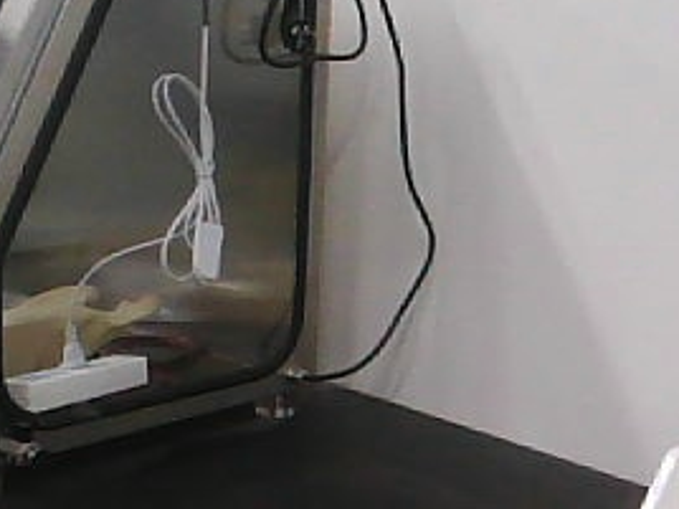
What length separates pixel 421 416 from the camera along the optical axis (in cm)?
147.2

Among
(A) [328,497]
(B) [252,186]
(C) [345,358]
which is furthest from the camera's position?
(C) [345,358]

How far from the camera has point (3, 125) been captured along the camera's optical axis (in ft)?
3.706

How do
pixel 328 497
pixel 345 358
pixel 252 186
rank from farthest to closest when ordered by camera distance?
pixel 345 358, pixel 252 186, pixel 328 497

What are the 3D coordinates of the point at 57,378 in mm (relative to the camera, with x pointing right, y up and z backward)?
(-273, -123, -1248)

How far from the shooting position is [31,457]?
3.817 feet

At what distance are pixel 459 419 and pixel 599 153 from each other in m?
0.364

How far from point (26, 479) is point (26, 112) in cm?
35.1

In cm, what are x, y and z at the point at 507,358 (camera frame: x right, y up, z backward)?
(18.9, -11.7, -138.6)

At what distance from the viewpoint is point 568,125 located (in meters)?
1.304

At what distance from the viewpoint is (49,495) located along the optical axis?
1.189m

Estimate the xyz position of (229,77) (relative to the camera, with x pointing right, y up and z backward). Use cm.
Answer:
(-11.2, 18.2, -133.6)

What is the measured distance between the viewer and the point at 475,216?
140.6 cm

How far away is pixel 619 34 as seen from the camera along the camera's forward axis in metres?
1.251

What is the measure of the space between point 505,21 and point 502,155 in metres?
0.142

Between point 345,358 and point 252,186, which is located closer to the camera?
point 252,186

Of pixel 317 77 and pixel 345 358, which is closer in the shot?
pixel 317 77

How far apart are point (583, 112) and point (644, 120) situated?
0.246 ft

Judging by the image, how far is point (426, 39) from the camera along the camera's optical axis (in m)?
1.435

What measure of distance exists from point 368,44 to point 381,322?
0.330 m

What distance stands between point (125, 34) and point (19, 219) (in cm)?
22.6

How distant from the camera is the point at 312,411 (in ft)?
4.845

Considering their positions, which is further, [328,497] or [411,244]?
[411,244]
